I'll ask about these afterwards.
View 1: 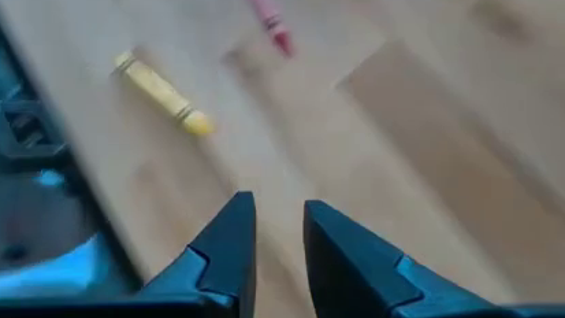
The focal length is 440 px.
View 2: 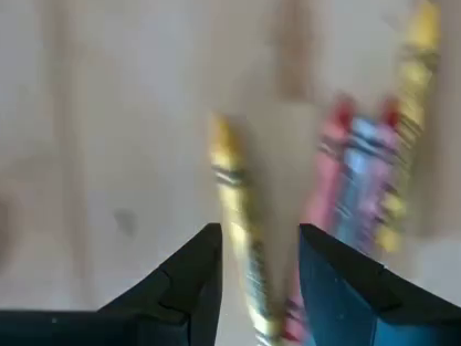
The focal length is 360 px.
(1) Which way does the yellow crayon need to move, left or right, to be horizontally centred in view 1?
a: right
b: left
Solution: a
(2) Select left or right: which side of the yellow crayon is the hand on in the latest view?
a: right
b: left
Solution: b
